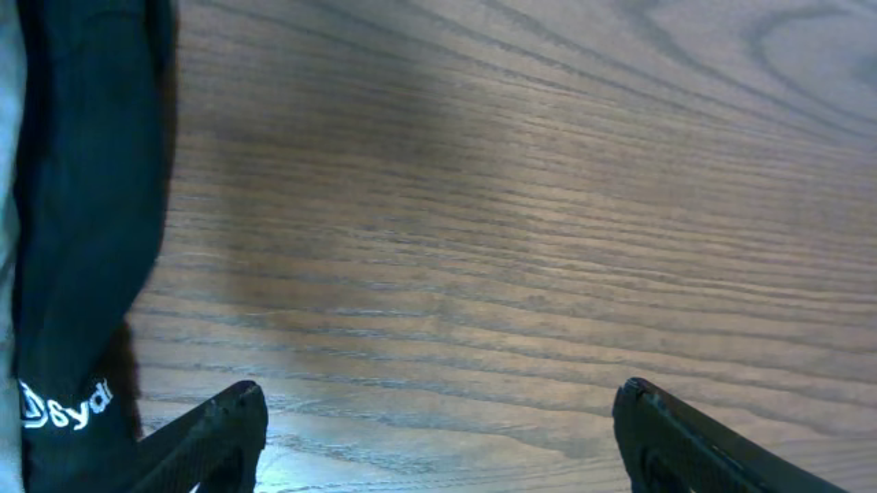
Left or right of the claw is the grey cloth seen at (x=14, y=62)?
left

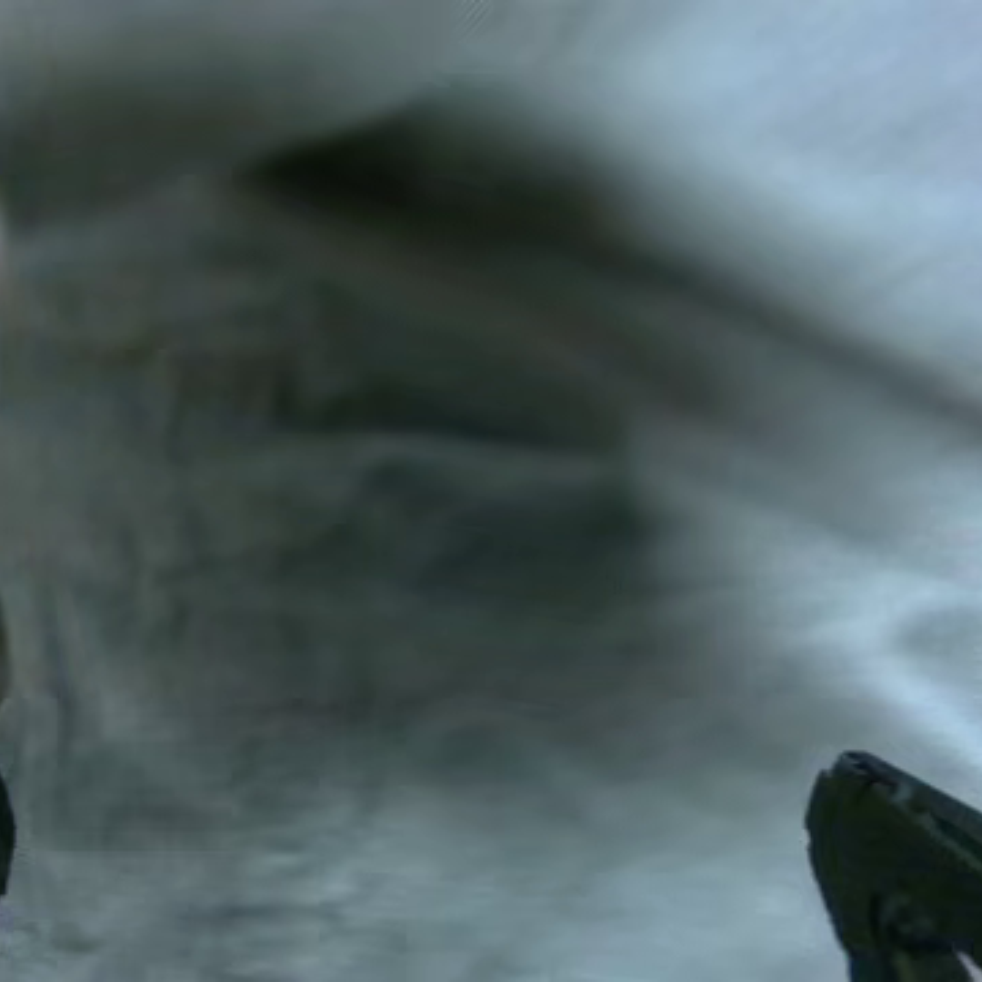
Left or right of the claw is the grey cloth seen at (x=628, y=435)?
right

